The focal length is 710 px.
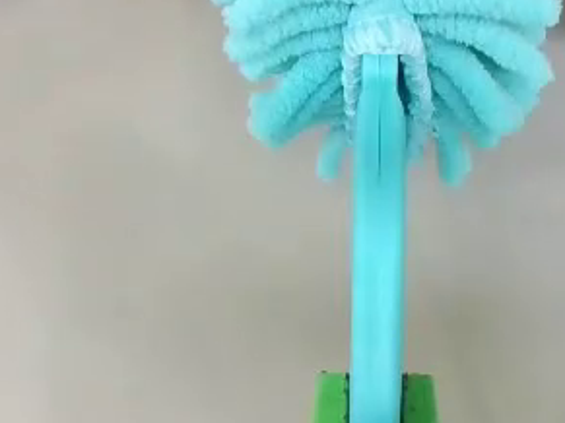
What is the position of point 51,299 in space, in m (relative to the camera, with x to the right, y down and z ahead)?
(-0.161, 0.061, 0.472)

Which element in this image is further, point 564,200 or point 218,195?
point 218,195

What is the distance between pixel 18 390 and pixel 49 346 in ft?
0.16

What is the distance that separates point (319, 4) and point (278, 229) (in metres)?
0.30

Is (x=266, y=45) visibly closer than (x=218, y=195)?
Yes

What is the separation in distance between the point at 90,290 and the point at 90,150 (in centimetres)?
9.3

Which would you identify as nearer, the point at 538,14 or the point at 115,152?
the point at 538,14

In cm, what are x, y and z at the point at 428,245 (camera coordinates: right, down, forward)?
(8.0, 1.9, 38.6)

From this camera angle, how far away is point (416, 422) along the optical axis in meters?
0.12

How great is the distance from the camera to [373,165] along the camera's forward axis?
116 millimetres

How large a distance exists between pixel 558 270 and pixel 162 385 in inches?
10.00

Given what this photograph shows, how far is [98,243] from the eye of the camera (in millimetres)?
458

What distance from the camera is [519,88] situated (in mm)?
126

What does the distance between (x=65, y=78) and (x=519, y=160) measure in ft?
0.98

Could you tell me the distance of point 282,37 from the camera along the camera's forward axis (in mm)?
122

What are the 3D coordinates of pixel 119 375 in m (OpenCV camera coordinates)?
(-0.109, 0.109, 0.455)

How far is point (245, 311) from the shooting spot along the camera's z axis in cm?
42.4

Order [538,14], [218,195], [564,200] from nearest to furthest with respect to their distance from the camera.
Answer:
[538,14], [564,200], [218,195]

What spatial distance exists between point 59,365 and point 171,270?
11.6 cm

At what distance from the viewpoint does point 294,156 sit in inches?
16.16

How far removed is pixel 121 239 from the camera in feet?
1.48

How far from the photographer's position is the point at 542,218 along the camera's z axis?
36.4cm

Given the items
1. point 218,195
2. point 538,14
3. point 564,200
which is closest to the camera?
point 538,14
